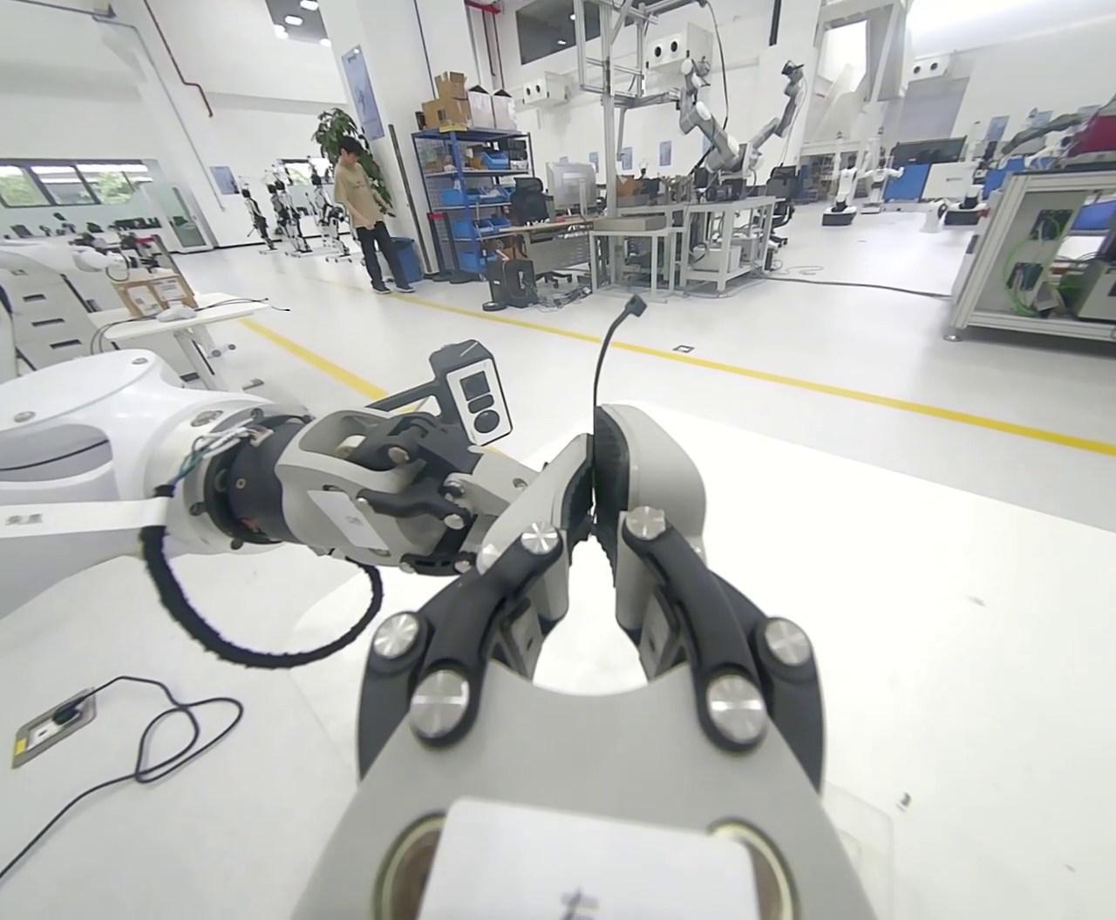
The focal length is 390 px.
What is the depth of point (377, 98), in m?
4.088
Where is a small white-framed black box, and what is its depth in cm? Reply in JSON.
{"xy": [472, 392], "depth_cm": 24.9}
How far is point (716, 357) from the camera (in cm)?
257.7
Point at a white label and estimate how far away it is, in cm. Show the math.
Position in the image: (576, 862)
Edges: (434, 859), (751, 859)
Size in pixels = 751 - 434 = 317 px
True size ~ 3.5 cm
Depth = focal length * true size / size in pixels = 390 * 3.5 / 317 = 4.3 cm
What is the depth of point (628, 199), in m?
4.089
